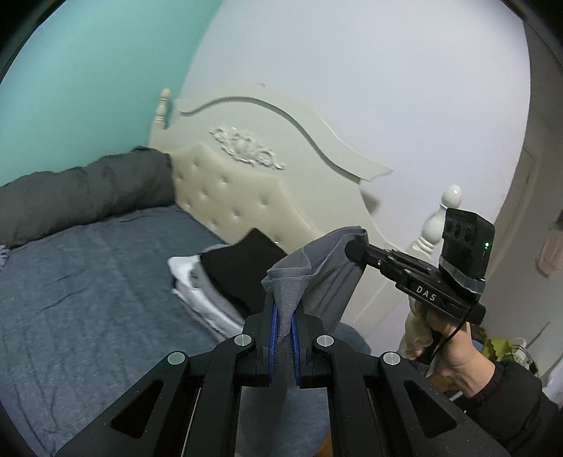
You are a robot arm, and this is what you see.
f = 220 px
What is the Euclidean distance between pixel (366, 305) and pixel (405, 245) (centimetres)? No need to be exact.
23 centimetres

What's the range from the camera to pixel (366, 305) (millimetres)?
641 millimetres

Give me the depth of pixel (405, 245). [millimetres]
614 millimetres

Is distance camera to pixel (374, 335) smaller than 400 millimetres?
Nope

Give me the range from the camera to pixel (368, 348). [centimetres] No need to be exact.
61 centimetres

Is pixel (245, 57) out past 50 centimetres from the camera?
Yep

